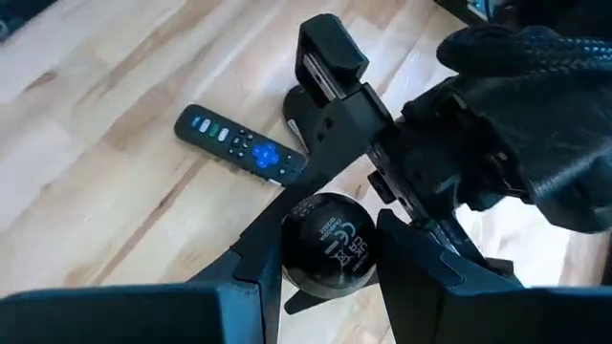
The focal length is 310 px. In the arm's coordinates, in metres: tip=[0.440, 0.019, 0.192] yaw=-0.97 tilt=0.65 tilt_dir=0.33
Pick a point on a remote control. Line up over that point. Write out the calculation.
Remote control: pixel (240, 146)
Going straight down, the gripper lands at: (333, 224)
Error right in the image: about -0.037 m
Error up in the image: about 0.095 m
Image right, in the arm's axes = (cos(yaw), sin(yaw)) = (cos(-0.97), sin(-0.97)) = (0.565, -0.825)
Image up, in the arm's axes = (-sin(yaw), cos(yaw)) = (0.825, 0.565)
Move = error right * image right + error up * image up = -0.037 * (0.565, -0.825) + 0.095 * (0.825, 0.565) = (0.057, 0.084) m
Target = tip + move = (0.440, 0.019) + (0.057, 0.084) = (0.497, 0.103) m
Distance to move = sqrt(0.057^2 + 0.084^2) = 0.102 m
Already lined up (within 0.02 m)? 0.102 >= 0.02, so no
